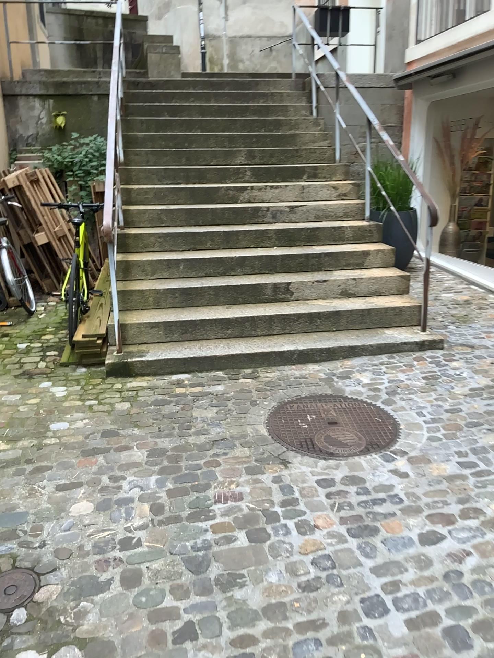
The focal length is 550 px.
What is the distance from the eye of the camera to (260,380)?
3.56 metres

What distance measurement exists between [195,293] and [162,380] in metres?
0.97

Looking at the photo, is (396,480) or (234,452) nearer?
(396,480)

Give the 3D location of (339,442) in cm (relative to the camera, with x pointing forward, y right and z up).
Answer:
(283, 48, -62)

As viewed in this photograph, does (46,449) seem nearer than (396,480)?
No

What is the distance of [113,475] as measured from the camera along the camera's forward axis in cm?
254

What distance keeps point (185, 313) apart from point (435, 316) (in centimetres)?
208

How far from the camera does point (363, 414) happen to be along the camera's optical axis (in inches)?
122

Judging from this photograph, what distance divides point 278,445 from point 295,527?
2.15 feet

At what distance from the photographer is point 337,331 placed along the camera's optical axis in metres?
4.02

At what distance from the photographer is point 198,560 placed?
2.04 m

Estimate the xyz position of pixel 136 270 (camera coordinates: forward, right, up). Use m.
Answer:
(4.42, -0.88, 0.42)

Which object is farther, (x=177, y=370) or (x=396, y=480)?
(x=177, y=370)

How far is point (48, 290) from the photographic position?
4734 millimetres

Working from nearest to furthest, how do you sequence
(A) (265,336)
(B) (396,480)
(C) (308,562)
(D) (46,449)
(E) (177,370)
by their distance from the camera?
(C) (308,562) < (B) (396,480) < (D) (46,449) < (E) (177,370) < (A) (265,336)

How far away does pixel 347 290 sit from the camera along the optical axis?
14.6 feet

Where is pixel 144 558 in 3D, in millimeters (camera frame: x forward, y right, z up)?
(2049, -381, -884)

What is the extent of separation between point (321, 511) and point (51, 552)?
1.08m

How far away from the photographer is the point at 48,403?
10.6 ft

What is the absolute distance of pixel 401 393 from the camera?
3.33 metres

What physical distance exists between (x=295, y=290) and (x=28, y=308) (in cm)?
227

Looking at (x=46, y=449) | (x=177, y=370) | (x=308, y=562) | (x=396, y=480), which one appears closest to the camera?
(x=308, y=562)

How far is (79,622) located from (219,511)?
0.69m
